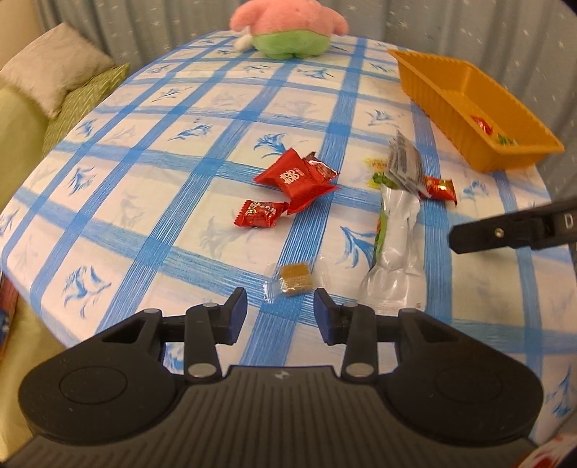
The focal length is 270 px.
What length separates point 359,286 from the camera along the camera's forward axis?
0.193m

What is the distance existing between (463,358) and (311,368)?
0.141 ft

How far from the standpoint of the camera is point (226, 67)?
0.452 m

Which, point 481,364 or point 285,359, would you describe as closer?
point 481,364

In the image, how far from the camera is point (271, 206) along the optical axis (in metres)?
0.219

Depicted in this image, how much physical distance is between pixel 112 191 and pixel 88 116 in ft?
0.889

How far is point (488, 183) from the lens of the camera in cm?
25.9

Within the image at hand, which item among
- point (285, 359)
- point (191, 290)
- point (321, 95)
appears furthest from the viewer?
point (321, 95)

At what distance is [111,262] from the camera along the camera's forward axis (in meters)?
0.209

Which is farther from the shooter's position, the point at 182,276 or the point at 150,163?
the point at 150,163

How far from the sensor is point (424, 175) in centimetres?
24.6

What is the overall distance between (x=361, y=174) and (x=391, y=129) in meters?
0.112

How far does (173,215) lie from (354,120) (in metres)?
0.255

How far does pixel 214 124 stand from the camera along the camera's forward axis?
331 mm

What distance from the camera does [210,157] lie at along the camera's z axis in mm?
288

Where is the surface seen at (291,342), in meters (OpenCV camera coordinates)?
(0.007, 0.078, 0.171)

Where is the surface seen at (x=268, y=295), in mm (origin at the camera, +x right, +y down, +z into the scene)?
(-10, 49, 192)

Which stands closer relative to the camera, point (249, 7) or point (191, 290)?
point (191, 290)

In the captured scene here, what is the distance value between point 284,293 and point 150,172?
0.207 m

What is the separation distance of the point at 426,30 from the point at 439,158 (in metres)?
0.653

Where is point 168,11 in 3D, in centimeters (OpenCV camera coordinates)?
(-41.7, -80.4, 68.6)

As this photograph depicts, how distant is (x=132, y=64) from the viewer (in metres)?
0.919

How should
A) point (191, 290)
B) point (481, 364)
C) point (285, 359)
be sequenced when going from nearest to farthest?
point (481, 364)
point (285, 359)
point (191, 290)
